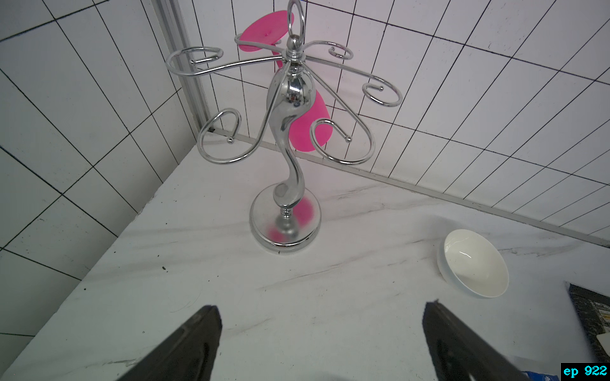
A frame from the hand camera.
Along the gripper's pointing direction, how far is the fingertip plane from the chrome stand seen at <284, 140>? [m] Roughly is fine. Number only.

0.22

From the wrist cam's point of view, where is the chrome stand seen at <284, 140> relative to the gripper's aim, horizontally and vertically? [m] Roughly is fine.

0.04 to the left, 0.02 up

